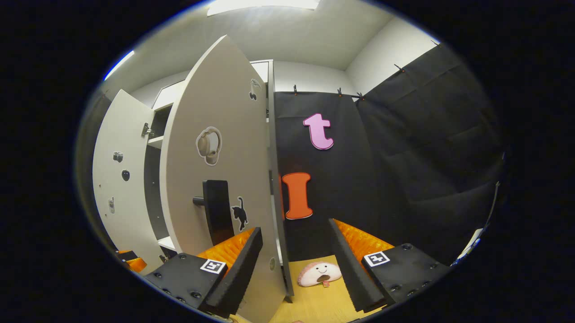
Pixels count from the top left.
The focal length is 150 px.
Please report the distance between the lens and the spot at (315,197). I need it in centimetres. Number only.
86.3
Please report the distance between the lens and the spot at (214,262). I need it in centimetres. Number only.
6.2
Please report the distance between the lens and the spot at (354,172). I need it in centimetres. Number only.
86.7
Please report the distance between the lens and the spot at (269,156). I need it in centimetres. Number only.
34.5
